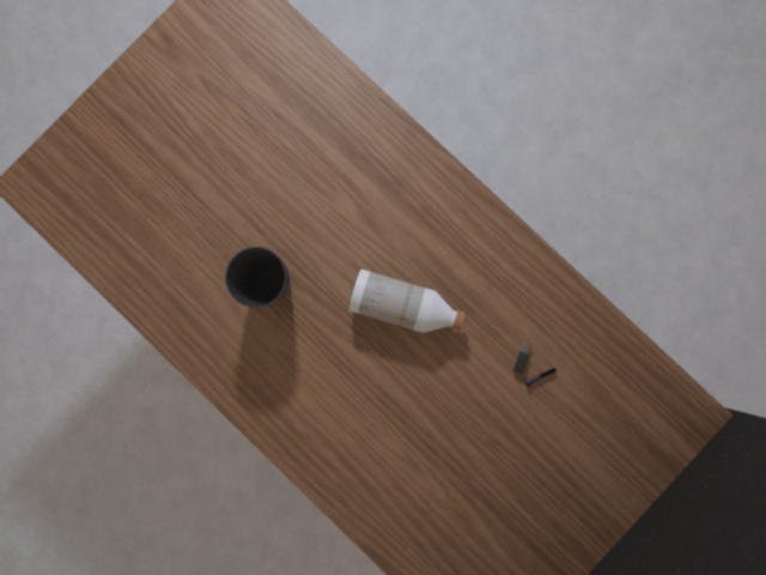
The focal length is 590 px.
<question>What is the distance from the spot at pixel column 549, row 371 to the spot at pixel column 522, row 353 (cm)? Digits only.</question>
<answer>5.4</answer>
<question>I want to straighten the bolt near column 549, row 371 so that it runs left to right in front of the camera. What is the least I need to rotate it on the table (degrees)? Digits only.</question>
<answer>24</answer>
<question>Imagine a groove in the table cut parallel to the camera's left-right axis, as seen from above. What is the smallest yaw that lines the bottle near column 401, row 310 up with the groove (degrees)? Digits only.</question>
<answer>16</answer>
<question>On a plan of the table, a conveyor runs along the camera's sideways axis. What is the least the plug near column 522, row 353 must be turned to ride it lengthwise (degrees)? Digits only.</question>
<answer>70</answer>
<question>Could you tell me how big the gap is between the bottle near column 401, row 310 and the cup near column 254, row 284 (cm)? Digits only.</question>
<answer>9.9</answer>
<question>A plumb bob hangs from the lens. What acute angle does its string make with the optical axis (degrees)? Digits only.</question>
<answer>3</answer>
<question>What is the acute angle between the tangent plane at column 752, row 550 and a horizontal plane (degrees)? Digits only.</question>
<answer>90</answer>
